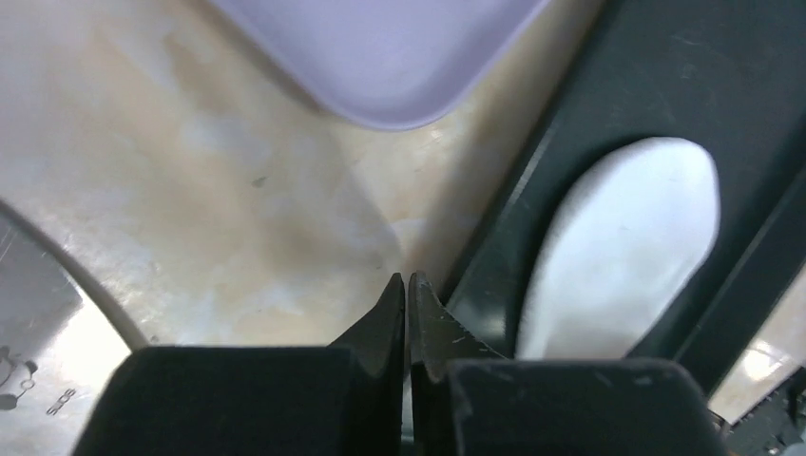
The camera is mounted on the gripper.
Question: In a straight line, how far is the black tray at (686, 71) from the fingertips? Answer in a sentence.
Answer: From the end effector fingertips to the black tray at (686, 71) it is 16.5 cm.

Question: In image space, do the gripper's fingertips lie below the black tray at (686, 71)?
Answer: Yes.

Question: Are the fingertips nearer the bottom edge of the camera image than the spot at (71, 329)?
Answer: No.

